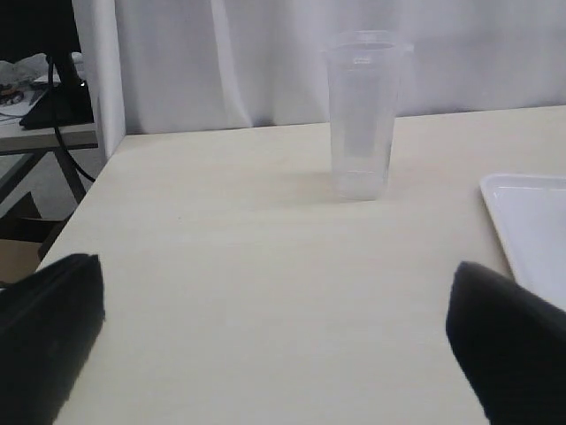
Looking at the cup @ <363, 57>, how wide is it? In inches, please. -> roughly 2.6 inches
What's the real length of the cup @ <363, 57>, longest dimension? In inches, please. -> roughly 7.1 inches
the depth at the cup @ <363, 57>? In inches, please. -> roughly 15.7 inches
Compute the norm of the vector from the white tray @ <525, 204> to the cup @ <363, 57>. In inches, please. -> roughly 9.2 inches
